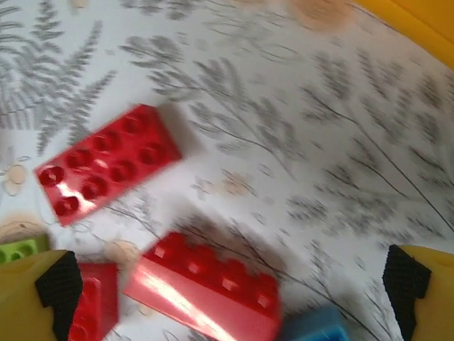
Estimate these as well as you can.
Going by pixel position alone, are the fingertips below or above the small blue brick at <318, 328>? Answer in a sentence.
In the image, the fingertips are above the small blue brick at <318, 328>.
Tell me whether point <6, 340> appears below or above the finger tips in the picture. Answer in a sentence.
In the picture, point <6, 340> is below the finger tips.
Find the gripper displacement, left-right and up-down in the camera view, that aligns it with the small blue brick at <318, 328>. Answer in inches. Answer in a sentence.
The sideways and vertical offset from the gripper's axis to the small blue brick at <318, 328> is 1 inch right and 3 inches down.
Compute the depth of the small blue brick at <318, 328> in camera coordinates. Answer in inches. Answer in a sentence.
The distance from the camera to the small blue brick at <318, 328> comes out to 6 inches.
